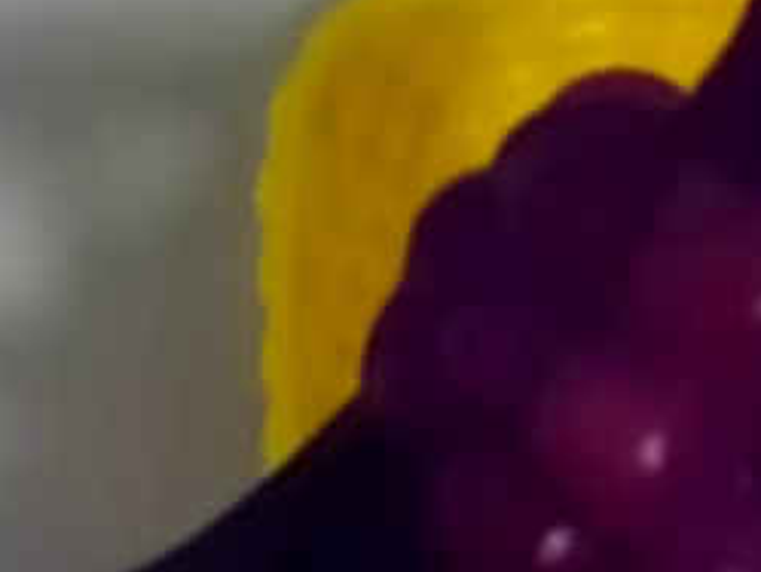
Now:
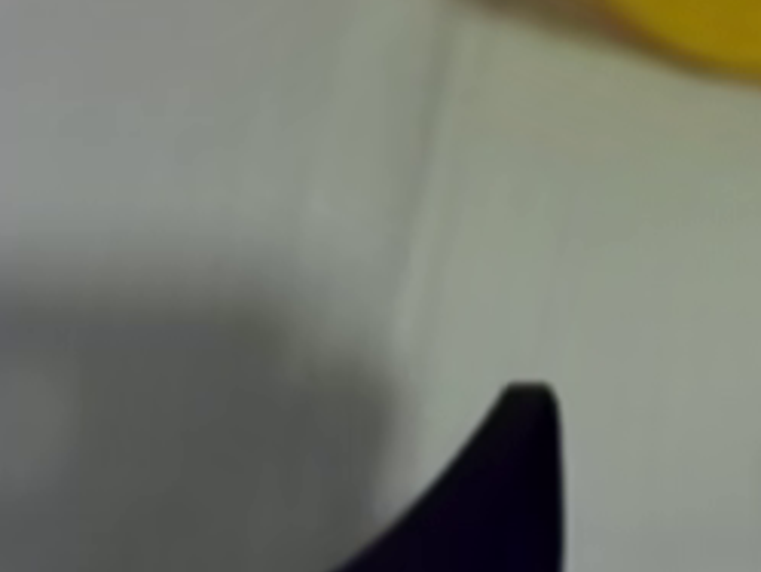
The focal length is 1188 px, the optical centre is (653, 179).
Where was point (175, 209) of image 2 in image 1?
out of view
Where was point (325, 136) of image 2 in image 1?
out of view
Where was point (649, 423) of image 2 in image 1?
out of view
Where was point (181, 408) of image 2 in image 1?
out of view
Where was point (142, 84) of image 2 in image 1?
out of view
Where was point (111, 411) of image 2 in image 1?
out of view
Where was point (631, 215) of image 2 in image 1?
out of view
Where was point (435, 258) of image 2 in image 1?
out of view
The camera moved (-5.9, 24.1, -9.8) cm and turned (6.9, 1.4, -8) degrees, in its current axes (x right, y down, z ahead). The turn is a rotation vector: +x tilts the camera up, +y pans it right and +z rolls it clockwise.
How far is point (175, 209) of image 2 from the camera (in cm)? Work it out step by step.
Same point in image 1: out of view, so can't triangulate
Depth by eye ≈ 34.6 cm
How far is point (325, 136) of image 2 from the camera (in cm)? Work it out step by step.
Same point in image 1: out of view, so can't triangulate
Depth by eye ≈ 35.8 cm
